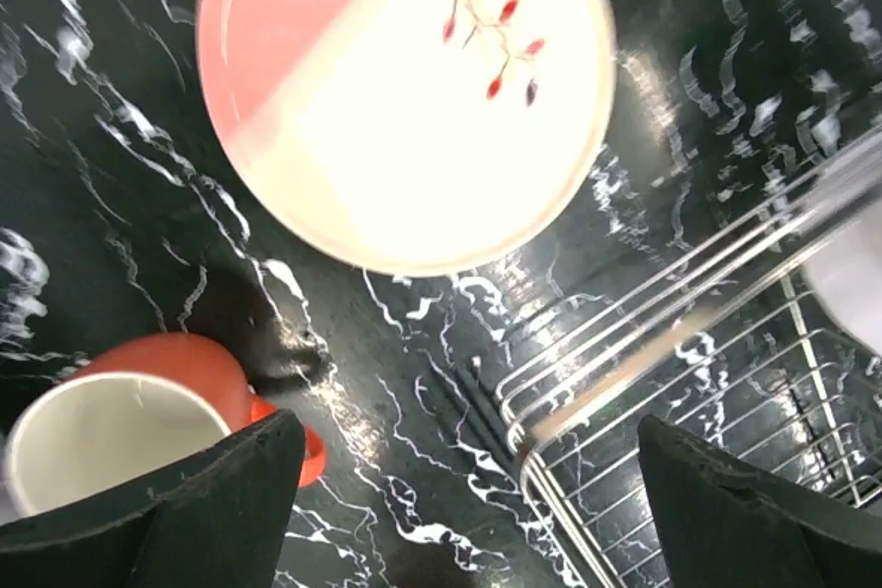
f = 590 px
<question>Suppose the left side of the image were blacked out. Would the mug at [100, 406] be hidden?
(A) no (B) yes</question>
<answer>B</answer>
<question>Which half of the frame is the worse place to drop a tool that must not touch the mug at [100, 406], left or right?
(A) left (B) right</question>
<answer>A</answer>
